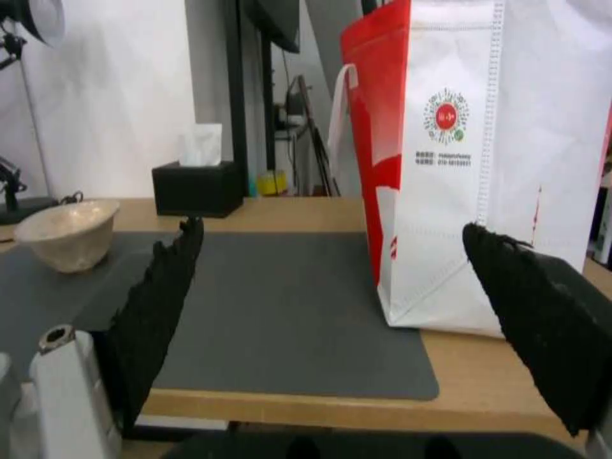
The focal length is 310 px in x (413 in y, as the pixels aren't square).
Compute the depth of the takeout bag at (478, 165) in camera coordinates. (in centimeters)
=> 33.8 centimeters
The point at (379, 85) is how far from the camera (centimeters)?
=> 37.3 centimeters
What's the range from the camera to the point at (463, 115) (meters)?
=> 0.337 meters
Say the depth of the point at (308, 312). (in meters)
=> 0.443 meters
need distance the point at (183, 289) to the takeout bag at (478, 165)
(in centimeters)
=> 33.6 centimeters
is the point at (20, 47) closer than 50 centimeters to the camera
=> no
